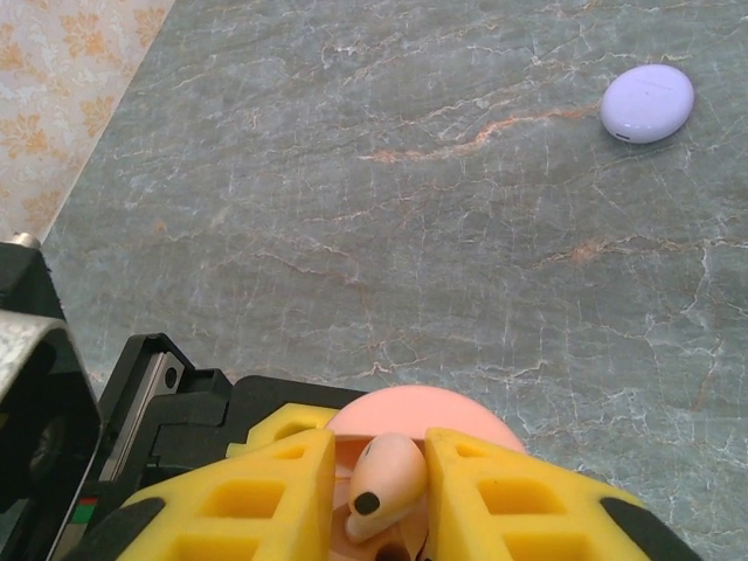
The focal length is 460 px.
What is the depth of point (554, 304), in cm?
27.6
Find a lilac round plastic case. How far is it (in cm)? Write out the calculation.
Pixel: (648, 102)
Opposite edges: (647, 64), (647, 143)
Size in the image = 143 - 64 = 79 px
True size ≈ 4.9 cm
Depth = focal length × true size / size in the image = 460 × 4.9 / 79 = 28.5 cm
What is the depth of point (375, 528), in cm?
8.4
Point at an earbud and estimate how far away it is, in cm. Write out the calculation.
Pixel: (390, 473)
Opposite edges: (383, 529), (394, 434)
Size in the image = √((394 - 383)² + (529 - 434)²) = 96 px
True size ≈ 1.7 cm
Depth = focal length × true size / size in the image = 460 × 1.7 / 96 = 8.1 cm
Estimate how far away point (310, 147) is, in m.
0.395
